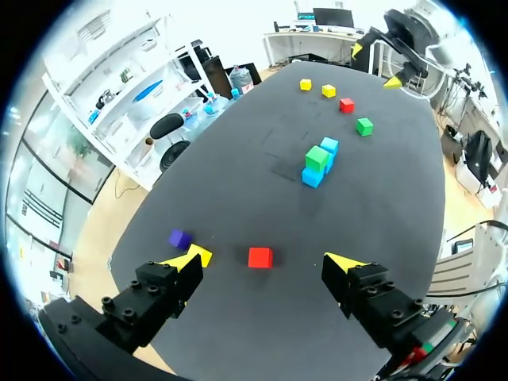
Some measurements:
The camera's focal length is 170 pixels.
> Sliding the purple cube near (180, 240) straight sideways in the image until it meets the red cube near (259, 255), which direction would it travel: left or right?
Right.
> Reading the picture upward from its lower edge, which comes last, the purple cube near (180, 240) or the green cube near (316, 158)?
The green cube.
> Suppose the yellow cube near (329, 90) is centered in the frame; which way should the camera turn to center the purple cube near (180, 240) instead, left or right?
Left.
